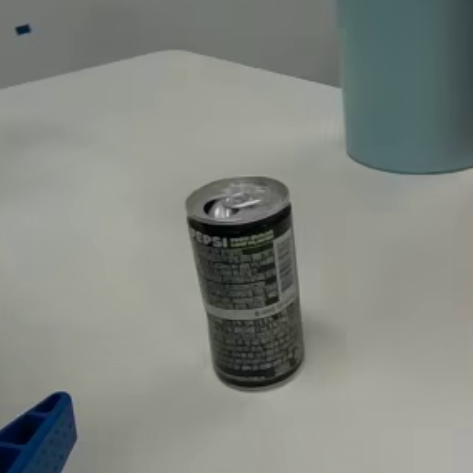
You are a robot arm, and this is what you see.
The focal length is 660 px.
Measure the width of the can at 245,280 from the image. In inches, please.
1.9 inches
Report the longest visible dimension of the can at 245,280. In inches, please.
4.4 inches
Guess how far the can at 245,280 is from the lens. In inches, please.
12.5 inches
